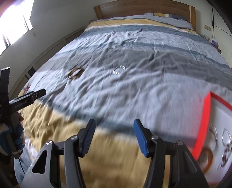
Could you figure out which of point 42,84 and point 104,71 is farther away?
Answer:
Point 42,84
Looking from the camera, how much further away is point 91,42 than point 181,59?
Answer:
0.309 m
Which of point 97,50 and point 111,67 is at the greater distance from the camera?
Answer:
Point 97,50
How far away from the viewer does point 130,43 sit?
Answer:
0.418 m
